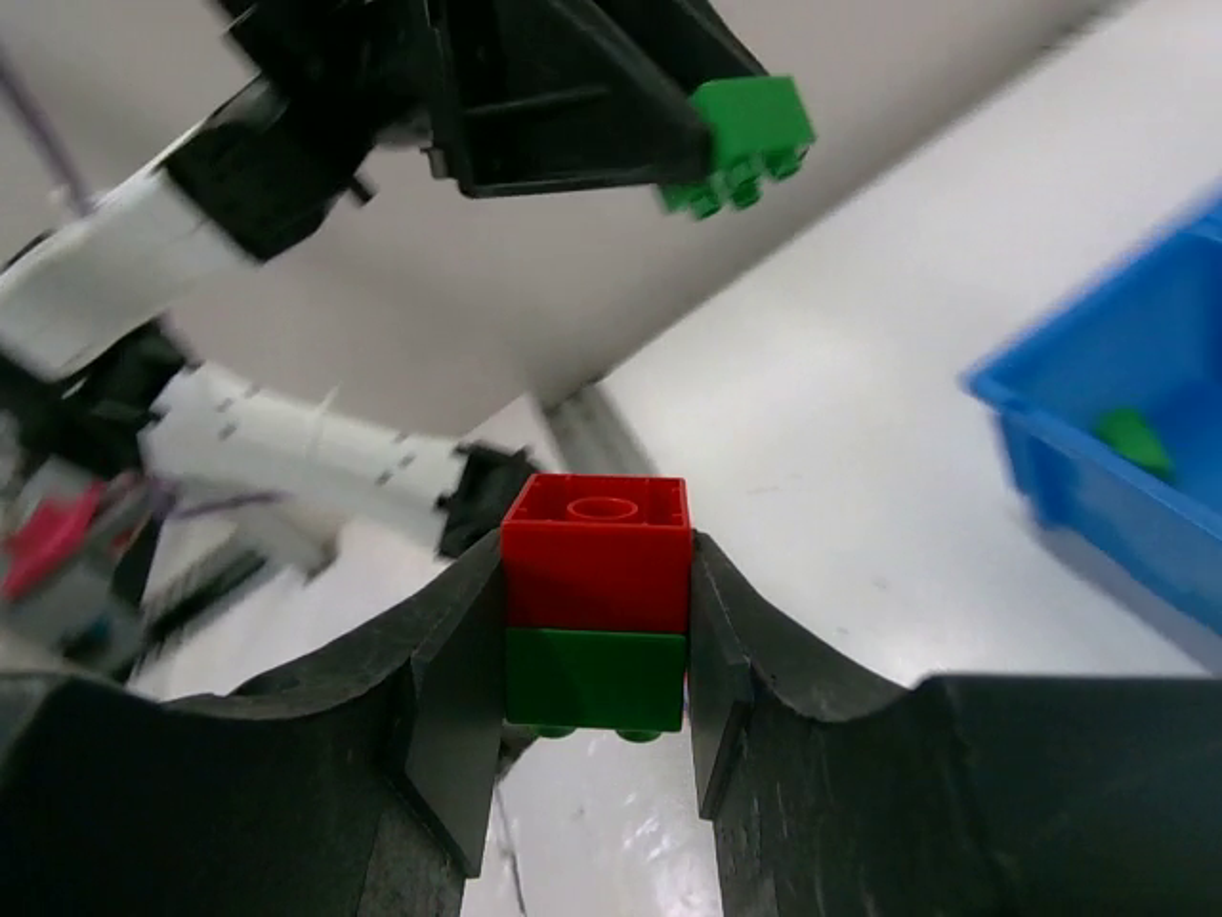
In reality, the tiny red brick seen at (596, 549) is 0.032 m wide.
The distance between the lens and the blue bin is 0.421 m.
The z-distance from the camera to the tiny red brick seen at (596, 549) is 0.126 m.
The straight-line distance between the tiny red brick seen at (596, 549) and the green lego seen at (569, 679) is 0.023 m.
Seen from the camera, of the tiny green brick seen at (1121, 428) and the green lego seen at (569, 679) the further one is the tiny green brick.
